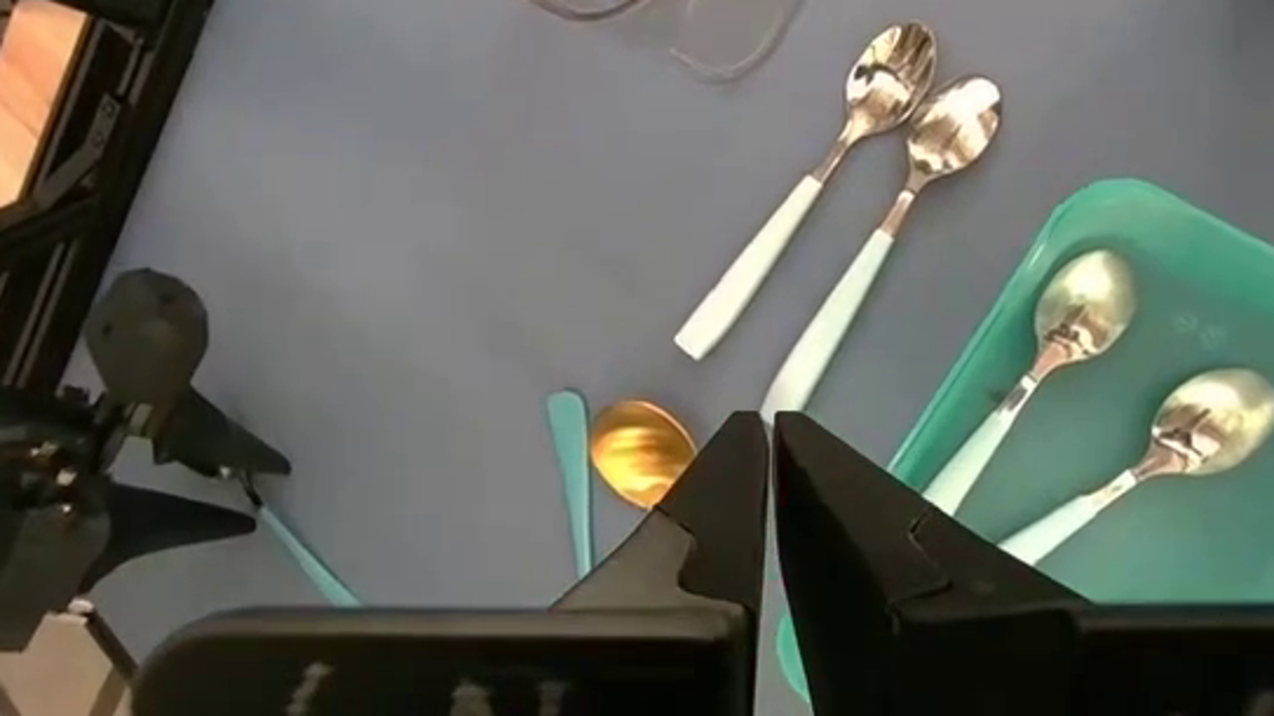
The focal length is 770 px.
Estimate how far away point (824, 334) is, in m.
0.297
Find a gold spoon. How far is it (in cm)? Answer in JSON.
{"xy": [644, 451], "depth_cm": 31.4}
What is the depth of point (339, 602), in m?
0.403
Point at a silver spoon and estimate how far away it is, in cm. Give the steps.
Pixel: (888, 88)
Edge pixels: (708, 351), (925, 27)
Apparent span = sqrt((925 - 708)**2 + (351 - 27)**2) = 390 px
Physical span ~ 15.0 cm
Distance = focal length * physical span / apparent span = 770 * 15.0 / 390 = 29.6 cm
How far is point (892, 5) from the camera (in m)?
0.297
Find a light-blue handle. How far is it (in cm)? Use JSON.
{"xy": [564, 404], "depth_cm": 35.1}
